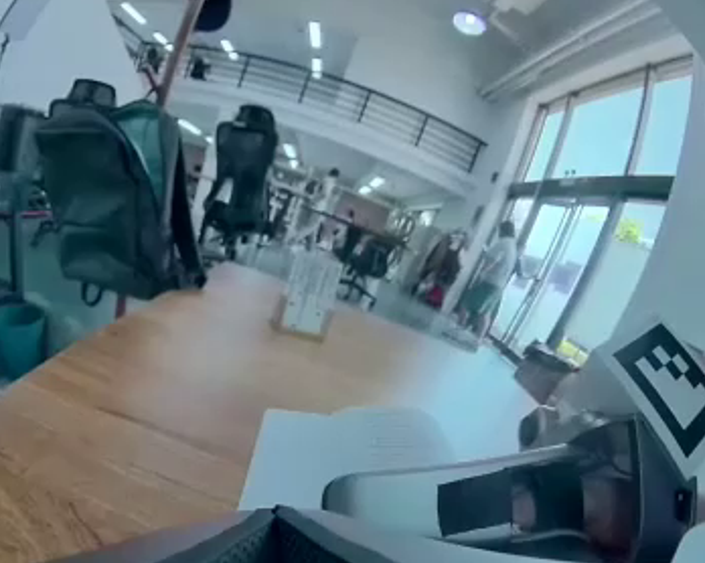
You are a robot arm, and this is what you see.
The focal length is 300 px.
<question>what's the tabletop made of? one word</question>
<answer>Wood</answer>
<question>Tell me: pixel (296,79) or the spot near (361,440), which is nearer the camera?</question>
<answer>The spot near (361,440), I think.</answer>
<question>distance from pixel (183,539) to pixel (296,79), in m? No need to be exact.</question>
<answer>Roughly 6.6 m in a straight line.</answer>
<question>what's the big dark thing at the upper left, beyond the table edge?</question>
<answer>It's a backpack.</answer>
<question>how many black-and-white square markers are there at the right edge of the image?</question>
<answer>just one</answer>
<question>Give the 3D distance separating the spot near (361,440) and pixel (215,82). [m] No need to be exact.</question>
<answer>That's roughly 6.8 m.</answer>
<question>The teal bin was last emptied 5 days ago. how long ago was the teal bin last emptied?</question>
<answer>It was last emptied 5 days ago.</answer>
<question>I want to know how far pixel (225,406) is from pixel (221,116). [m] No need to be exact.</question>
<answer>approx 6.5 m</answer>
